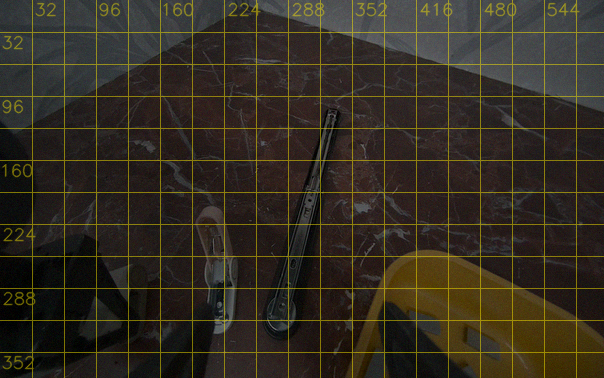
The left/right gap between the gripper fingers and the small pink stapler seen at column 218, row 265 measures 0.076 meters left.
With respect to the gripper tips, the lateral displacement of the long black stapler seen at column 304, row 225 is 0.013 meters right.
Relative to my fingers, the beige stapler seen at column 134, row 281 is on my left.
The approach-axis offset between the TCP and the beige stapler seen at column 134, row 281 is 0.088 meters.
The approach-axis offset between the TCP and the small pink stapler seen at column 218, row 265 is 0.103 meters.
